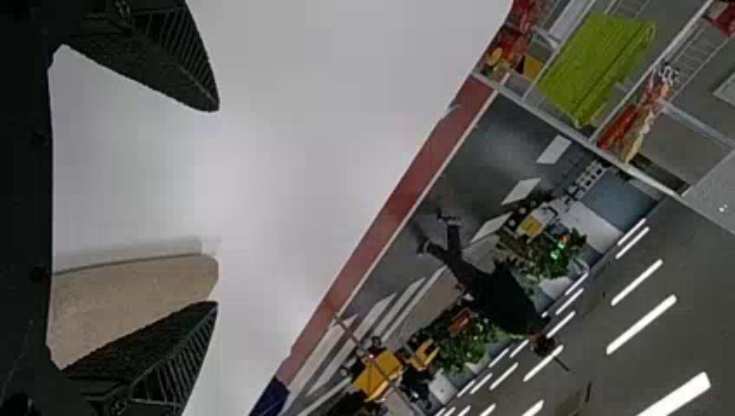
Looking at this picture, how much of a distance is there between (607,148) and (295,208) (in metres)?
1.193

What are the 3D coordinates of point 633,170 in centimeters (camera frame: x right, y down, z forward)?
(85.7, -11.5, 119.9)

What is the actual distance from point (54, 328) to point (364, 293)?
3992 millimetres

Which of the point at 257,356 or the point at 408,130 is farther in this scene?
the point at 257,356

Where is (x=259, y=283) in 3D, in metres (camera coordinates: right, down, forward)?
(-0.160, 0.114, 0.553)

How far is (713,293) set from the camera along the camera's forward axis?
434.0 cm

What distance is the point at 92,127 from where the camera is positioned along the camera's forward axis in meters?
0.249

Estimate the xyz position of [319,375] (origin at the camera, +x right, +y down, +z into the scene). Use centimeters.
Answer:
(-69.4, 244.6, 541.3)

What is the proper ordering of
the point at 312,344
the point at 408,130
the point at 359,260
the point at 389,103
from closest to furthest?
the point at 389,103
the point at 408,130
the point at 359,260
the point at 312,344

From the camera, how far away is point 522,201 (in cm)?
800.4

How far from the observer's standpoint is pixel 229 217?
40.8cm

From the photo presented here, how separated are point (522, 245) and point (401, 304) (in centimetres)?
396.6

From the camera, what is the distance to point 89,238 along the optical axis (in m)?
0.304

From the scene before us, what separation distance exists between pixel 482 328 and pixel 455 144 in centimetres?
711.8

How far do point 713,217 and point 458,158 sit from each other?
86.55 inches

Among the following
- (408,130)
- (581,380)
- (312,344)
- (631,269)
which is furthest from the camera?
(631,269)

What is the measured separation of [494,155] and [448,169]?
40.51 inches

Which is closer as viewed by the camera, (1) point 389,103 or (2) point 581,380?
(1) point 389,103

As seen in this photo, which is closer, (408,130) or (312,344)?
(408,130)

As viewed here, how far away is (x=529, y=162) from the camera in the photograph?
223.67 inches

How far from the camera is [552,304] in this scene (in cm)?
902.7

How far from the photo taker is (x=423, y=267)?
5.432 m

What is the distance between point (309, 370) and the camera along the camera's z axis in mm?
4818
